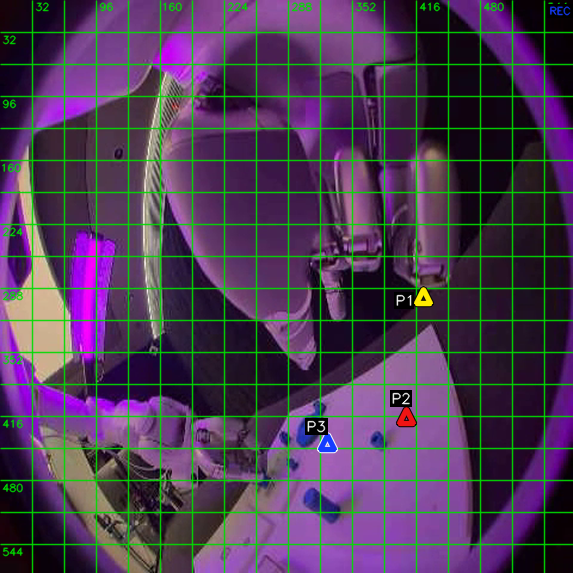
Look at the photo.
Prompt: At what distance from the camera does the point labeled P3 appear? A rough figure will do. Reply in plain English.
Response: The z-distance from the camera to the point labeled P3 is 20cm.

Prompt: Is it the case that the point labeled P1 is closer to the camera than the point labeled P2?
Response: No.

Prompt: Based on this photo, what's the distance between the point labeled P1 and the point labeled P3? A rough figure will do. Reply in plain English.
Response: The actual distance between the point labeled P1 and the point labeled P3 is close to 27cm.

